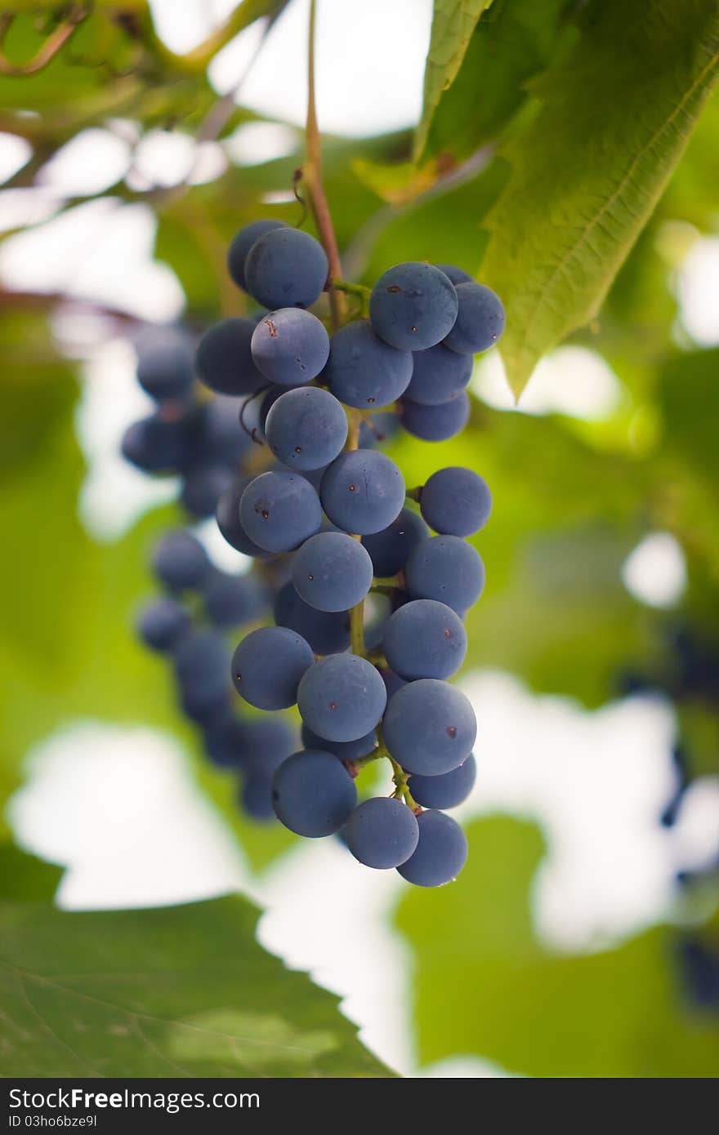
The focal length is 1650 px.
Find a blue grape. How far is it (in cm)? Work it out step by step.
Pixel: (430, 727)
Edge pixels: (416, 681), (442, 772)
Apparent size = √((442 − 416)² + (772 − 681)²) = 95 px
Actual size ≈ 1.6 cm
Distance from the camera = focal length × actual size ÷ apparent size = 1650 × 1.6 ÷ 95 = 27.8 cm
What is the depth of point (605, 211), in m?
0.307
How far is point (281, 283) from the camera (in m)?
0.284
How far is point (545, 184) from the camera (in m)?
0.311
